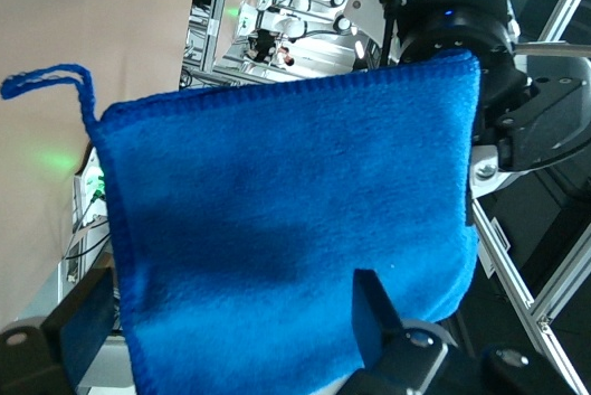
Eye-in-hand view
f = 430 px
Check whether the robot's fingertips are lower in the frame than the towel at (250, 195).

yes

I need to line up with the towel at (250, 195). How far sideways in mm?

right 7 millimetres

